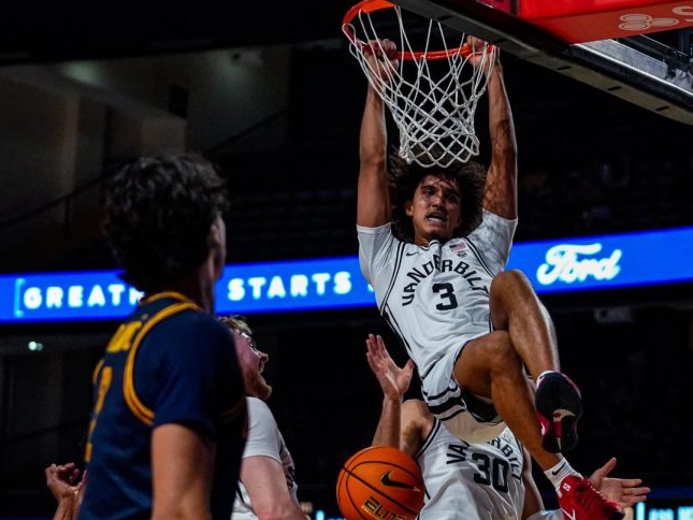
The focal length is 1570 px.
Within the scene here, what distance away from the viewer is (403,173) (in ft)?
22.8

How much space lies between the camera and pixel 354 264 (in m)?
17.4

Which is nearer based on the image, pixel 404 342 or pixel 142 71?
pixel 404 342

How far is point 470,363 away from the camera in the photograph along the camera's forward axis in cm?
580

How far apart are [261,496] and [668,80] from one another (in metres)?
2.96

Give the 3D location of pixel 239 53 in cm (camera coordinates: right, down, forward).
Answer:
(-166, -320, 2447)

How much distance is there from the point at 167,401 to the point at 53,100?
20.9m

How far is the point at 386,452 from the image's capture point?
588cm

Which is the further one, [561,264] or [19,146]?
[19,146]

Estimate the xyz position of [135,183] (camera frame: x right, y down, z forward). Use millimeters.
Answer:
(-399, -145, 3001)

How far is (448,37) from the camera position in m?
8.99

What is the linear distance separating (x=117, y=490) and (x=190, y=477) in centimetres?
22

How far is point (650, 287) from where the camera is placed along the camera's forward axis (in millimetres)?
15879

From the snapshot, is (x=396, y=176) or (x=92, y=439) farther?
(x=396, y=176)

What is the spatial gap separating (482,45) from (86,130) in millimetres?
16747

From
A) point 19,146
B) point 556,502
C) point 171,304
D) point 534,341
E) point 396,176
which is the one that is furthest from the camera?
point 19,146

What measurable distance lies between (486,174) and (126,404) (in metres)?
4.15

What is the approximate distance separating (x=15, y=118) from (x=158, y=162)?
66.5 feet

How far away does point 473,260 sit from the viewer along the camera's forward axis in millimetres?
6402

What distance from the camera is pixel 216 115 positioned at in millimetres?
24555

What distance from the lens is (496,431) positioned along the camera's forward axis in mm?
6057

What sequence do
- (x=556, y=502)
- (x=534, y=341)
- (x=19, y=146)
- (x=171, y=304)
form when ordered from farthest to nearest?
1. (x=19, y=146)
2. (x=556, y=502)
3. (x=534, y=341)
4. (x=171, y=304)

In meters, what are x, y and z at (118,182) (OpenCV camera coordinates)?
(-0.43, -0.15, 3.02)
